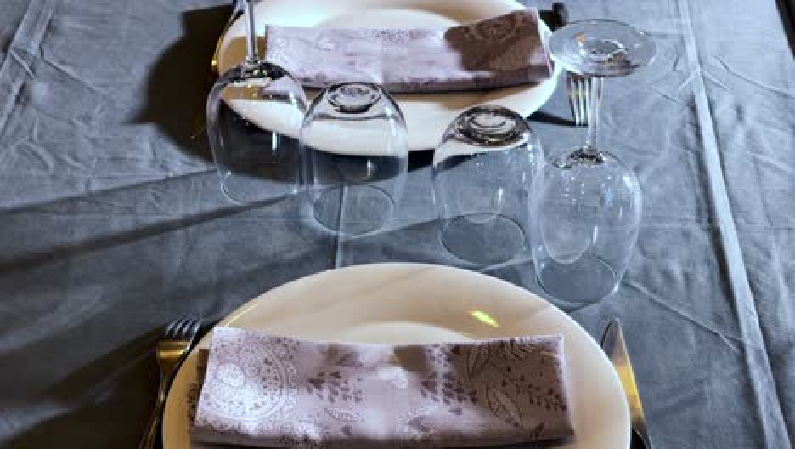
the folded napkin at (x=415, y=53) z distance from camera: 108 centimeters.
